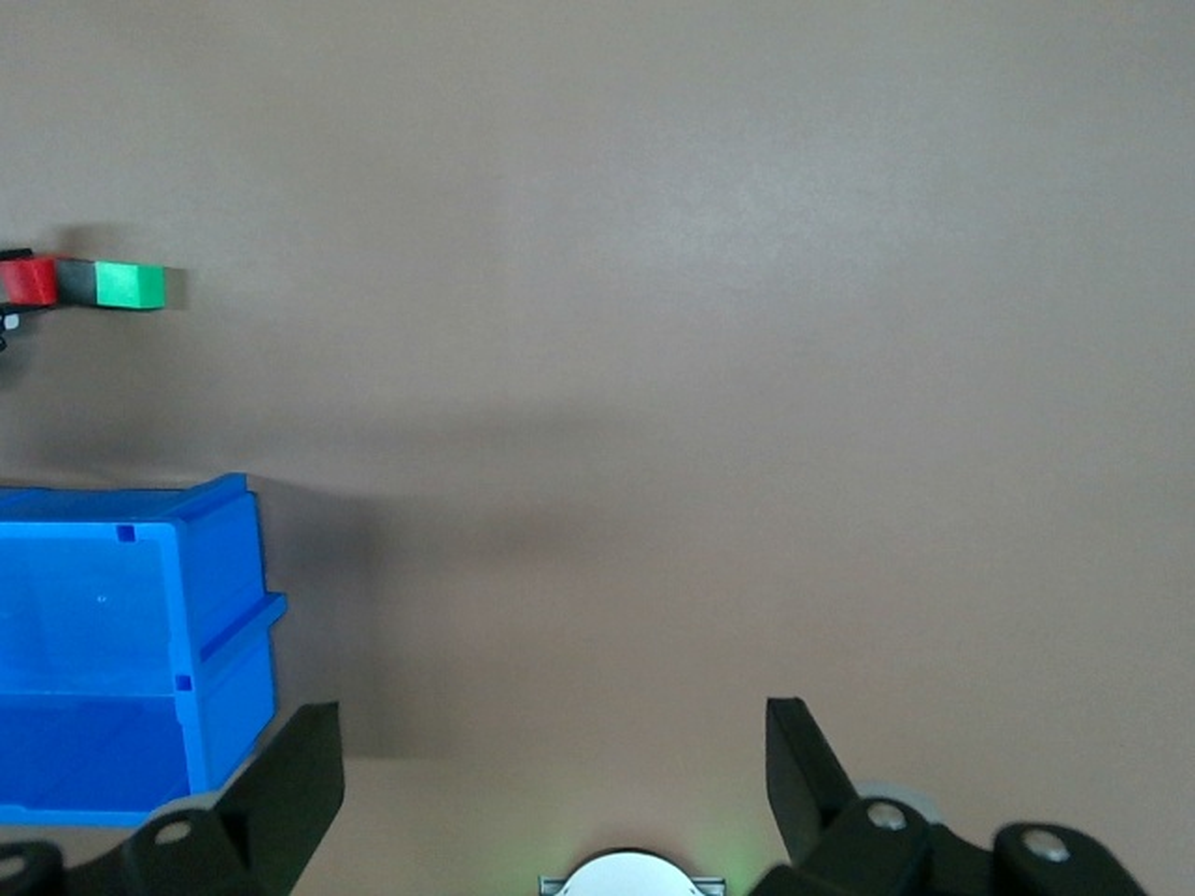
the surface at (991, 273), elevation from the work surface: 0 in
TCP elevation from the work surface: 19 in
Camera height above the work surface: 24 in
